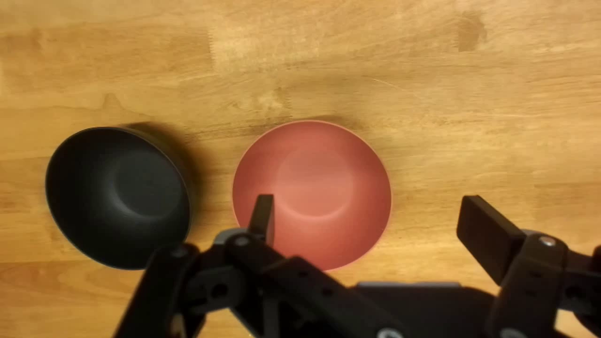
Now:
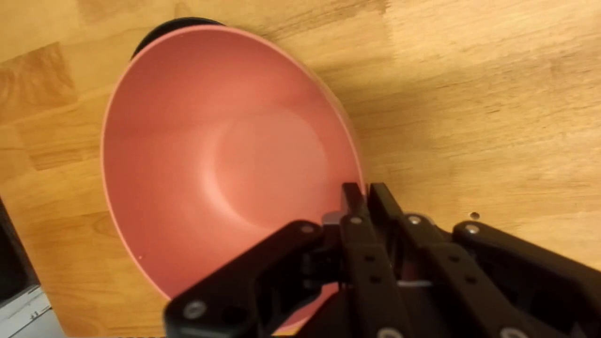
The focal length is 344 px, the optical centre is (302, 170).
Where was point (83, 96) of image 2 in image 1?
[0, 157]
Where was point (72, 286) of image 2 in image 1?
out of view
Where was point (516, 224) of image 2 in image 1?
hidden
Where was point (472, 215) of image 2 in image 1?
hidden
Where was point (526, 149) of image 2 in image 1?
[387, 251]
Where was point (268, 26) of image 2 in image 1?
[192, 127]
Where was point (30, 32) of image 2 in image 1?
out of view
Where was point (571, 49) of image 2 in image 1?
[420, 186]
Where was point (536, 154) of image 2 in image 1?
[394, 255]
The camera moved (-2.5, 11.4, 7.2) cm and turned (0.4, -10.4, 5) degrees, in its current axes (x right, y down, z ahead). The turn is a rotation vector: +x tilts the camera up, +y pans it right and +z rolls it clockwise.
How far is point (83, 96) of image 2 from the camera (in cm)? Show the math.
Same point in image 1: (0, 157)
Lens distortion: small
With the camera's turn undone = (0, 157) rotated by (-0.4, 10.4, -5) degrees = (96, 181)
Shift in y = 181 − 96 = 85 px
Pixels from centre = 181 − 170 = 11 px
Depth = (focal length × move down − pixels from centre × move ahead) ÷ shift = (344 × 11.4 − 11 × 7.2) ÷ 85 = (3921.6 − 79.2) ÷ 85 = 3842.4 ÷ 85 = 45.2 cm
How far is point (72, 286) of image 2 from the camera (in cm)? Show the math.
Same point in image 1: out of view, so can't triangulate
Depth ≈ 57.2 cm
